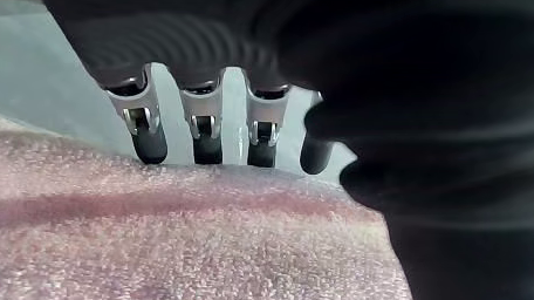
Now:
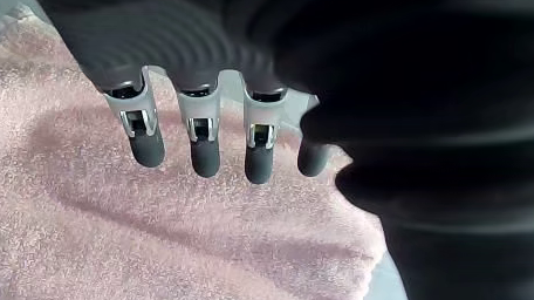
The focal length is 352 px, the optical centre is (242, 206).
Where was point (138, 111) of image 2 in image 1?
on the gripper
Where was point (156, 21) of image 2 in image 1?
on the gripper
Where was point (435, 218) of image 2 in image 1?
on the gripper
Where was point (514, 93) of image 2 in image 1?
on the gripper
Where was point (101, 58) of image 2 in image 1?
on the gripper
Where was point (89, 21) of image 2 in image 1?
on the gripper
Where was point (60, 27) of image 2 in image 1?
on the gripper
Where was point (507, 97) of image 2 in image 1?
on the gripper
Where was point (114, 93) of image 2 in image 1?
on the gripper
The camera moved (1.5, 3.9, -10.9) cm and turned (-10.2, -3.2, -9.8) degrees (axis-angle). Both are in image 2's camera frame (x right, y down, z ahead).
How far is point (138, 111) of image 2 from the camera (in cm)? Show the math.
Match in image 1: it moves with the camera, so can't triangulate
Depth ≈ 12.9 cm
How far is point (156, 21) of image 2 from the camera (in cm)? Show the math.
Match in image 1: it moves with the camera, so can't triangulate
Depth ≈ 7.6 cm
